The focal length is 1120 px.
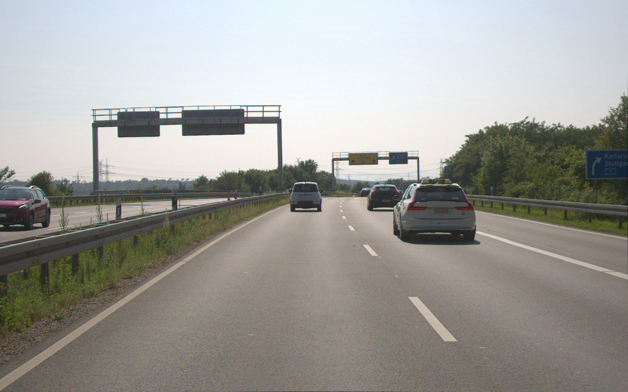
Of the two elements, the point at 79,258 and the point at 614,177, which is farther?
the point at 614,177

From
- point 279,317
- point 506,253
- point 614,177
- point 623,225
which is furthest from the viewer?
point 614,177

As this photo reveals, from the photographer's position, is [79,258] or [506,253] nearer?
[79,258]

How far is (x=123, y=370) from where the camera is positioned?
28.9 feet

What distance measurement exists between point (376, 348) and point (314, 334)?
1017 millimetres

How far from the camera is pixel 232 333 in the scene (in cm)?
1112

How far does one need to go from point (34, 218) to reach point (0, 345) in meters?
31.0

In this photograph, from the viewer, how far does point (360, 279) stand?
1710 centimetres

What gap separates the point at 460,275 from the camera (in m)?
17.8

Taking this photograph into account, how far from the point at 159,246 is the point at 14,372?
14298 millimetres

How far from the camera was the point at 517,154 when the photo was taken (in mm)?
73240

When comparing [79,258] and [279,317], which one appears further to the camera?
[79,258]

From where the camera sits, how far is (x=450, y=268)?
19.3 m

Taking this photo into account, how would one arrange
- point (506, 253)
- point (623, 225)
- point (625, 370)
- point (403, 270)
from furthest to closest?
point (623, 225) > point (506, 253) > point (403, 270) > point (625, 370)

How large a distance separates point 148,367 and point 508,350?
10.6ft

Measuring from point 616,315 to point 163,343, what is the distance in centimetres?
530

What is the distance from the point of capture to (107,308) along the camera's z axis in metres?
13.2

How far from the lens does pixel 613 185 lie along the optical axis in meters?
44.7

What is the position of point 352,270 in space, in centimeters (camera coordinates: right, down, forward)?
(66, 129, 1843)

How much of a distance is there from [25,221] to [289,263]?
74.6ft

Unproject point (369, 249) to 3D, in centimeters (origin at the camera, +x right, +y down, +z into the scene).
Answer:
(126, 124, 2437)

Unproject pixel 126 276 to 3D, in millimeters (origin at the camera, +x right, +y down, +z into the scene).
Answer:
(-2608, 1183, 15746)

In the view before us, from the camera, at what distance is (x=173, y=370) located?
29.2ft
